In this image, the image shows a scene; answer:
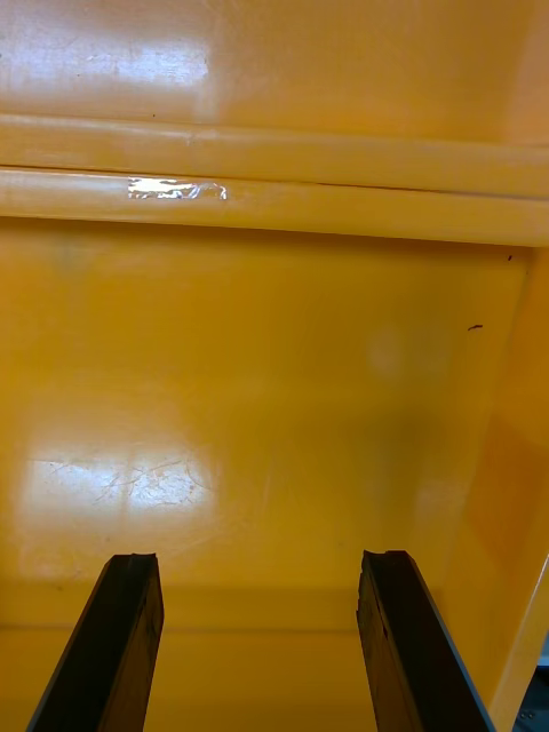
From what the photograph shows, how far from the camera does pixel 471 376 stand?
239 millimetres

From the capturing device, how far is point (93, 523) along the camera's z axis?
266 millimetres

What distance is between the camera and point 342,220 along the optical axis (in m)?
0.147

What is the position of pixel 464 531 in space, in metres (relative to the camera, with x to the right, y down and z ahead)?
(0.122, 0.106, 0.269)

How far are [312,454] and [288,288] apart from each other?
0.096 m

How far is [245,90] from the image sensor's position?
0.189m

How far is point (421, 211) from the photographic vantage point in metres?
0.146

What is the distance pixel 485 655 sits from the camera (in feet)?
0.804

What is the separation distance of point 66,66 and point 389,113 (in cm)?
13.7

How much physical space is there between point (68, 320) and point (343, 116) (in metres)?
0.160

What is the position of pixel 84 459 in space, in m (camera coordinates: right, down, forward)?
(-0.100, 0.058, 0.250)

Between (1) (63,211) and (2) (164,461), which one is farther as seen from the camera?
(2) (164,461)

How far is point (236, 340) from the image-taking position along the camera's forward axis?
0.227 metres

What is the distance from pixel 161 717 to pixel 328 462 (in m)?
0.177

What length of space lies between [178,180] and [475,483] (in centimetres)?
23.2

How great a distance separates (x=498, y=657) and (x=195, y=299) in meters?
0.245

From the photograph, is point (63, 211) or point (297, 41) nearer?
point (63, 211)

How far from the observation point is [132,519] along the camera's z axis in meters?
0.266

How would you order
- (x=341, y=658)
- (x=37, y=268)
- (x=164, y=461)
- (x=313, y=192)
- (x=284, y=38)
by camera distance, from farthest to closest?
(x=341, y=658), (x=164, y=461), (x=37, y=268), (x=284, y=38), (x=313, y=192)

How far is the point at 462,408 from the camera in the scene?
0.246 m

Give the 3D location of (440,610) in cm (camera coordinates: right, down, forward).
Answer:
(11.8, 17.0, 29.6)

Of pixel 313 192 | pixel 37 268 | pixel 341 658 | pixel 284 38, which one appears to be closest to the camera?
pixel 313 192

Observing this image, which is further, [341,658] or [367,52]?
[341,658]
